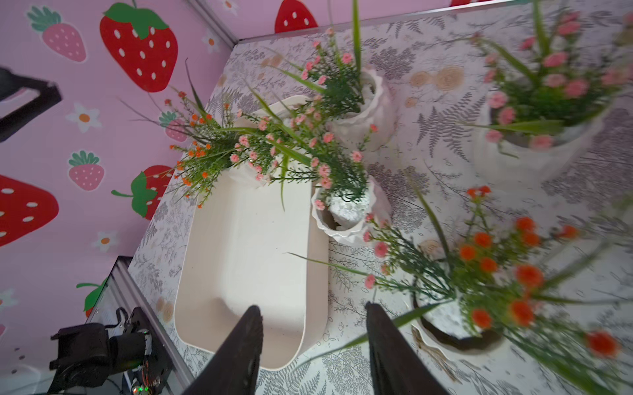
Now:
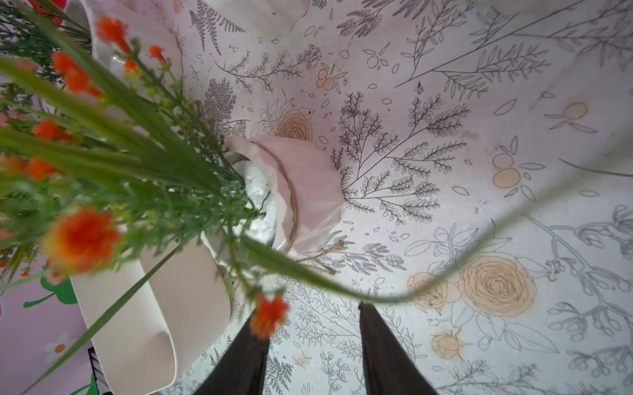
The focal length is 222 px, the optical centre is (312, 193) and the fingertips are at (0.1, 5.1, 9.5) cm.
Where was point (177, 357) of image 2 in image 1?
[301, 349]
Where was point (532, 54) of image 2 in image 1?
out of view
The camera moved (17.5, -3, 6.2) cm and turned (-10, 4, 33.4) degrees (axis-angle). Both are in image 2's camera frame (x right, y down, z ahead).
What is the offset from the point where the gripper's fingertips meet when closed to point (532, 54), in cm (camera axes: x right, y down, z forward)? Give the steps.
Match in image 1: out of view, so can't triangulate
Estimated depth ≈ 12.3 cm
Right of the camera ≈ 12.2 cm
Down from the camera ≈ -7.3 cm
Offset = (right, down, depth) - fingertips = (12.2, -7.3, 12.3) - (0.1, 5.1, 9.5) = (12.1, -12.4, 2.8) cm
Between the fingers? no
